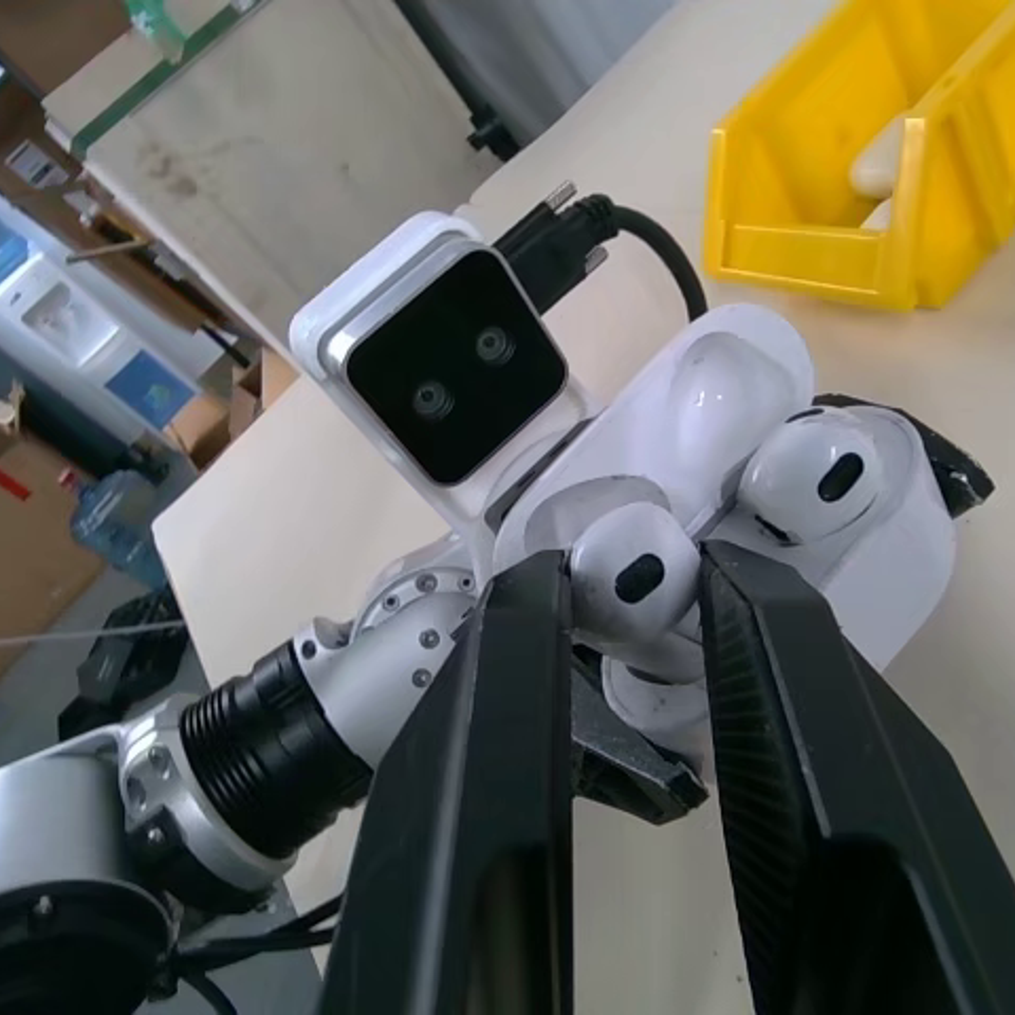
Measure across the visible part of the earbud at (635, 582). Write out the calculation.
Physical span ≈ 1.7 cm
Edge pixels: (635, 504), (635, 641)
Span in the image = 641 - 504 = 137 px
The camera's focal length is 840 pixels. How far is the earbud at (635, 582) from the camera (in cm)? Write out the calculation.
Depth = focal length * physical span / span in the image = 840 * 1.7 / 137 = 10.4 cm
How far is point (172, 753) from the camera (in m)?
0.23
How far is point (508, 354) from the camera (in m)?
0.18
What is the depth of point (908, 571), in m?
0.12
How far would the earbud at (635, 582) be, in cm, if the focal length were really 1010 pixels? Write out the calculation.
Depth = focal length * physical span / span in the image = 1010 * 1.7 / 137 = 12.5 cm
